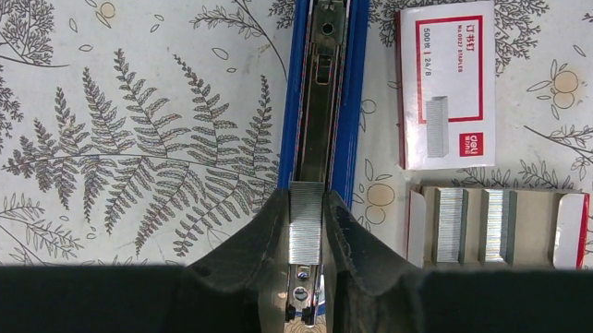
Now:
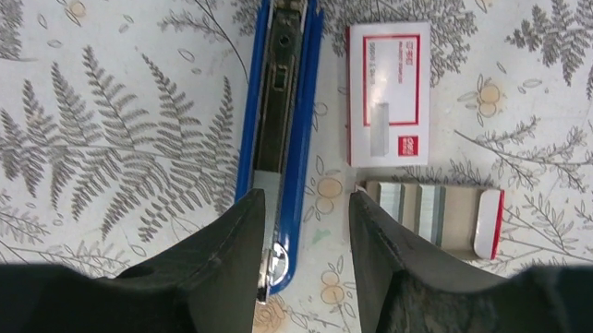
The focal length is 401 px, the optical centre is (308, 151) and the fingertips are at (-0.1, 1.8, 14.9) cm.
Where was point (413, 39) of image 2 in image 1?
[474, 21]
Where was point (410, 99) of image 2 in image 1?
[472, 90]
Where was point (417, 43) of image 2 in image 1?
[478, 26]
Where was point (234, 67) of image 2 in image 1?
[271, 64]
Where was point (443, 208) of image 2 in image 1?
[514, 216]
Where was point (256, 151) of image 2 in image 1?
[298, 154]
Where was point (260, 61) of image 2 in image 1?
[300, 52]
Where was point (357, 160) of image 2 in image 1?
[412, 162]
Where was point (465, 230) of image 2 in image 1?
[542, 241]
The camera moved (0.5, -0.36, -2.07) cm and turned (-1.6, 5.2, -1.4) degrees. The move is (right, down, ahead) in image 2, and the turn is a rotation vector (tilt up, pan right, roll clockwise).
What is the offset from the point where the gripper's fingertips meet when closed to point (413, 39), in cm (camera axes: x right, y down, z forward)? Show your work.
Same point in image 1: (474, 21)
Lens distortion: small
With the camera's turn undone = (474, 21) rotated by (1.6, -5.2, 1.4) degrees = (437, 17)
Parallax in x = 437 - 413 = 24 px
Pixels from centre = 437 - 308 = 129 px
Depth = (focal length * move right - pixels from centre * move ahead) / parallax = (401 * 0.5 - 129 * (-2.07)) / 24 = (200.5 - (-267.03)) / 24 = 467.53 / 24 = 19.5 cm
Right of the camera = (x - centre x) * depth / focal length = (413 - 308) * 19.5 / 401 = 5.1 cm
Down from the camera = (y - centre y) * depth / focal length = (39 - 151) * 19.5 / 401 = -5.4 cm
From the fingertips = (right, down, depth) - fingertips = (5.1, -5.4, 19.5) - (-0.1, 1.8, 14.9) = (5.2, -7.2, 4.6) cm
Between the fingers? no
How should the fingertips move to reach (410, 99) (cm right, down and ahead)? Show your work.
Same point in image 1: (472, 90)
Lens distortion: small
With the camera's turn undone = (472, 90) rotated by (1.6, -5.2, 1.4) degrees = (433, 84)
Parallax in x = 433 - 410 = 23 px
Pixels from centre = 433 - 308 = 125 px
Depth = (focal length * move right - pixels from centre * move ahead) / parallax = (401 * 0.5 - 125 * (-2.07)) / 23 = (200.5 - (-258.75)) / 23 = 459.25 / 23 = 20.0 cm
Right of the camera = (x - centre x) * depth / focal length = (410 - 308) * 20.0 / 401 = 5.1 cm
Down from the camera = (y - centre y) * depth / focal length = (99 - 151) * 20.0 / 401 = -2.6 cm
From the fingertips = (right, down, depth) - fingertips = (5.1, -2.6, 20.0) - (-0.1, 1.8, 14.9) = (5.2, -4.4, 5.1) cm
Between the fingers? no
